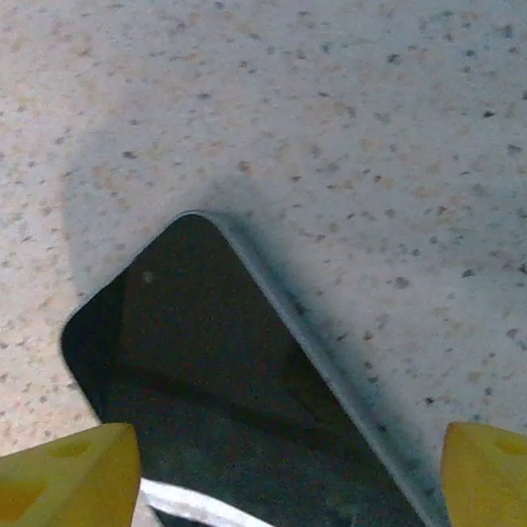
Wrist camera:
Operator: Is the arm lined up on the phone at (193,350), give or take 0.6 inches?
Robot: No
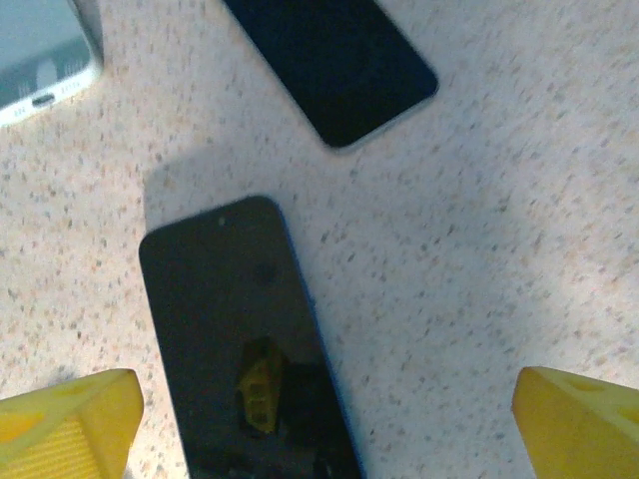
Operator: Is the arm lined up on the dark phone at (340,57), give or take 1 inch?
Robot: No
